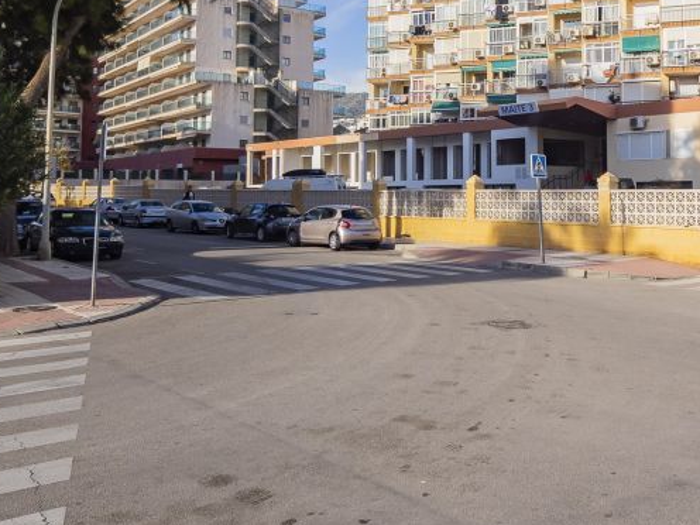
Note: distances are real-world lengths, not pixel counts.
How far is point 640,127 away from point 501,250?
18.3m

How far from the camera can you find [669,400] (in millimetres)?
8327

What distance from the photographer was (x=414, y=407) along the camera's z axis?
8354 mm

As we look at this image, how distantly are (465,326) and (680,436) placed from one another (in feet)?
21.0

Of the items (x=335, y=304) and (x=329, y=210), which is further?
(x=329, y=210)

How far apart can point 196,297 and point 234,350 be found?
22.1 ft

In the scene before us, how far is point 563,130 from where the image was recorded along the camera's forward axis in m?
48.4

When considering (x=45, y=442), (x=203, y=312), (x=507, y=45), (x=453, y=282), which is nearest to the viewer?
(x=45, y=442)

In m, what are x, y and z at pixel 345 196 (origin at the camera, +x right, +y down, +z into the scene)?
(-0.09, -3.26, 41.98)

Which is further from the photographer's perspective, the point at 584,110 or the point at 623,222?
the point at 584,110

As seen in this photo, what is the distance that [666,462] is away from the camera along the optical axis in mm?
6351

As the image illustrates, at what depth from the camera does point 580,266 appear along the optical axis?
2377 cm

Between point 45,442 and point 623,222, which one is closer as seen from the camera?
point 45,442

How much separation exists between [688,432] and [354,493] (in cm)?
297

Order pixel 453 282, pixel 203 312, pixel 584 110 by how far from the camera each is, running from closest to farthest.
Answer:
pixel 203 312, pixel 453 282, pixel 584 110

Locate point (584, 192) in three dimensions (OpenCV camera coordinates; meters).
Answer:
(8.02, -2.37, 28.54)

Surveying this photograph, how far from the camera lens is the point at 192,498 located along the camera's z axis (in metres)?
6.12

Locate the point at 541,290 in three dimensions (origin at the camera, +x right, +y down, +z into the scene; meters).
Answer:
(4.24, 0.58, 18.83)

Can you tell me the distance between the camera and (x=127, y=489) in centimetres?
636

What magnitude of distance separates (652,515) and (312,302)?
11.9 meters

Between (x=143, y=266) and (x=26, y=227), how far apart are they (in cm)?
768

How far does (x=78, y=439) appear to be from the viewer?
7.68 meters

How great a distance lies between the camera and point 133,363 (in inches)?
445
